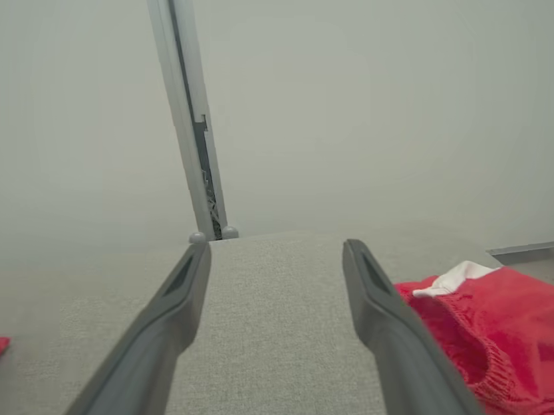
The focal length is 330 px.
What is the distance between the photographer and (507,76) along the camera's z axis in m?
0.71

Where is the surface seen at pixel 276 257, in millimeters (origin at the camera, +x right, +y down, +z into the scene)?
(-2, 64, 413)

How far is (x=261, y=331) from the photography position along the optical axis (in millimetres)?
291

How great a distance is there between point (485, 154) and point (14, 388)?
92.2 cm

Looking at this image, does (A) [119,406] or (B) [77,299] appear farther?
(B) [77,299]

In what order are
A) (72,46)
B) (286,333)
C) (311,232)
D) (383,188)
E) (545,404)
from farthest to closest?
(383,188)
(72,46)
(311,232)
(286,333)
(545,404)

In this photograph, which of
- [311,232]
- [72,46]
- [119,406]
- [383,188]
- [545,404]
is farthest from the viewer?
[383,188]

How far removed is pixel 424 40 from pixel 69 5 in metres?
0.66

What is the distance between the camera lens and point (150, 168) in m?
0.70

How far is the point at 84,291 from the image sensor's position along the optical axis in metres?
0.37

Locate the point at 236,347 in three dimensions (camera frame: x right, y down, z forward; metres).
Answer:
(-0.035, 0.120, 0.274)

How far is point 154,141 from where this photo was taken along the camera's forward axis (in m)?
0.68

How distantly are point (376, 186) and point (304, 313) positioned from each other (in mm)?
539

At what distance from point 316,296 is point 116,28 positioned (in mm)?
592

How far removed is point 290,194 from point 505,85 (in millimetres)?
523

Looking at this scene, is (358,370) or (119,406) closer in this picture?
(119,406)

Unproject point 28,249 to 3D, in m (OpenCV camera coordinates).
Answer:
(-0.575, 0.097, 0.735)

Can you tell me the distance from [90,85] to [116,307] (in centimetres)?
48.3

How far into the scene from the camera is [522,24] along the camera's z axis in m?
0.67

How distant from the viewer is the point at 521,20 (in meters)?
0.67

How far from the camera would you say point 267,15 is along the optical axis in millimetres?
618

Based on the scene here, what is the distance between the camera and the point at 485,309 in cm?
25.0

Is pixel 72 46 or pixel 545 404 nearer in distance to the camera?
pixel 545 404
